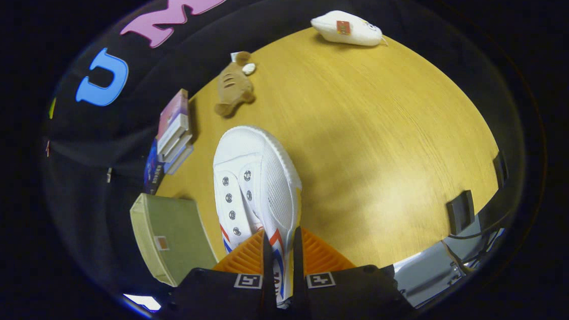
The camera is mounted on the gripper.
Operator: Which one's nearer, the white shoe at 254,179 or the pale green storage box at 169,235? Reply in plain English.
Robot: In the depth comparison of the white shoe at 254,179 and the pale green storage box at 169,235, the closer one is the white shoe.
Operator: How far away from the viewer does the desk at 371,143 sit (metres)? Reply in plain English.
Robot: The camera is separated from the desk at 371,143 by 0.262 m.
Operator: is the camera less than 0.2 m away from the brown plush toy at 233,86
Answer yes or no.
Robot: no
